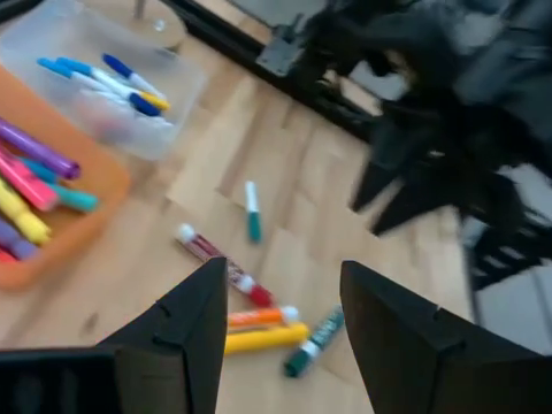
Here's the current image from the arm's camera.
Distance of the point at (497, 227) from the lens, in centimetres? Somewhere near 29.3 centimeters.
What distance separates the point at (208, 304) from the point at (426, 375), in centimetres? It comes to 4.2 centimeters.
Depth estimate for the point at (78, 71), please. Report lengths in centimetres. 42.4 centimeters.
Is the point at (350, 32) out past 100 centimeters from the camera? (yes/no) No.
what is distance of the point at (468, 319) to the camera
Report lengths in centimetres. Depth: 53.6 centimeters.
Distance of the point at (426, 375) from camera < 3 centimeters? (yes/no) No.
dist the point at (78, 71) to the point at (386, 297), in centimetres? About 46.3 centimeters, straight-line.
